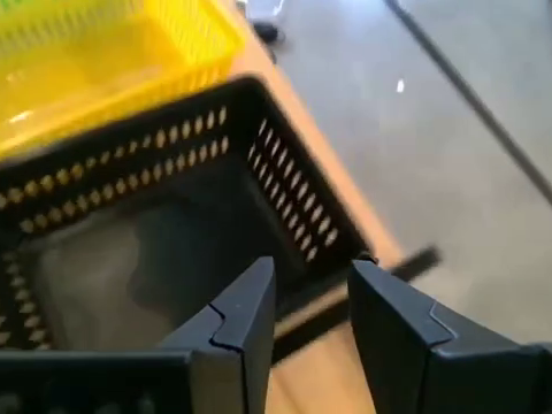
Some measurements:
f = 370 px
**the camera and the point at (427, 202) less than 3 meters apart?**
yes

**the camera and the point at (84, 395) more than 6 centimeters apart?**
no

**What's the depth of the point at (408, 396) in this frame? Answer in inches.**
about 2.6 inches

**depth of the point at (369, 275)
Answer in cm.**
about 8.9 centimeters

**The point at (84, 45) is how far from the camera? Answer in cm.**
about 26.8 centimeters

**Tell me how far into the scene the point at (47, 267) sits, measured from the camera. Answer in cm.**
about 19.9 centimeters

